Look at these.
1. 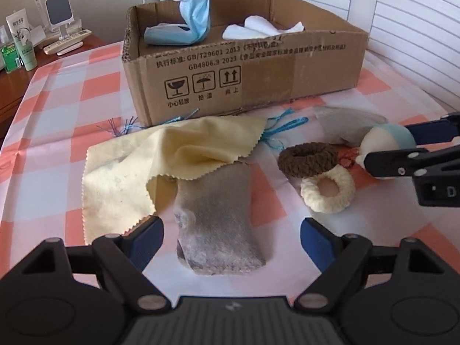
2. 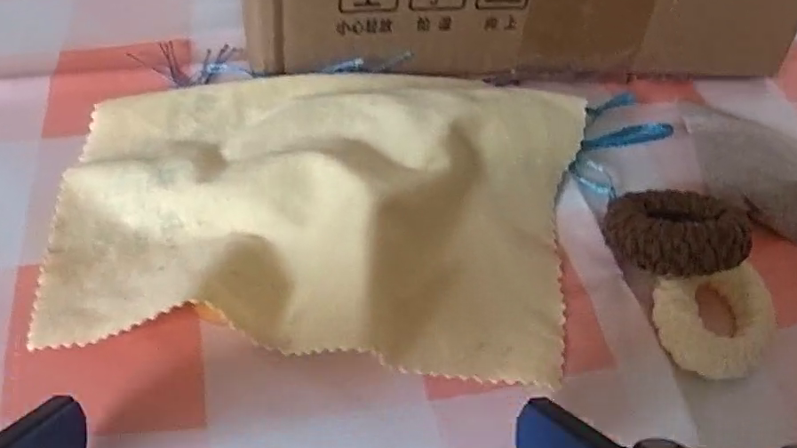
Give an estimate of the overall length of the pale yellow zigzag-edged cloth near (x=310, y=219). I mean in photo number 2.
~15.9 centimetres
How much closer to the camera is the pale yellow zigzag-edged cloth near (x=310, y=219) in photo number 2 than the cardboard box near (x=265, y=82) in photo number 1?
8.6 centimetres
